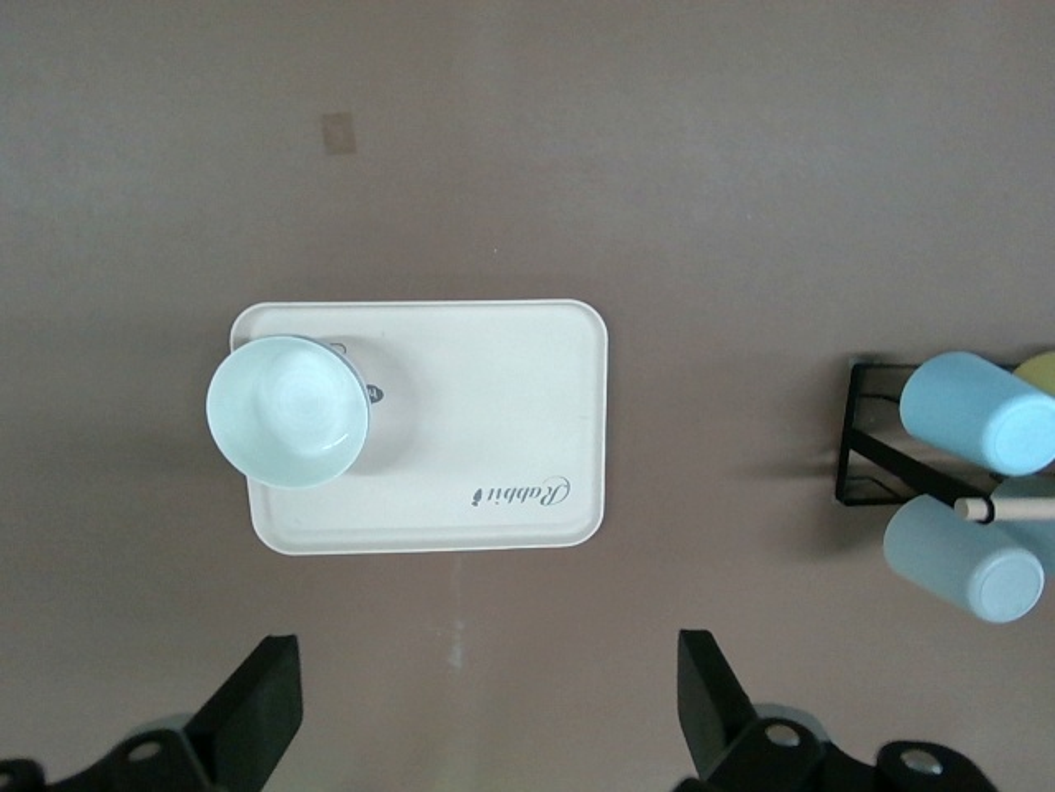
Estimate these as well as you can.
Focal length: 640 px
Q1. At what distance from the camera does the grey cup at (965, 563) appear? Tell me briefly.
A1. The estimated depth of the grey cup at (965, 563) from the camera is 43.9 centimeters.

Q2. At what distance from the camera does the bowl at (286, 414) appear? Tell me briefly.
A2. The estimated depth of the bowl at (286, 414) from the camera is 51.9 centimeters.

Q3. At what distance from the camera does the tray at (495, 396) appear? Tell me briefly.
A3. The estimated depth of the tray at (495, 396) from the camera is 54.3 centimeters.

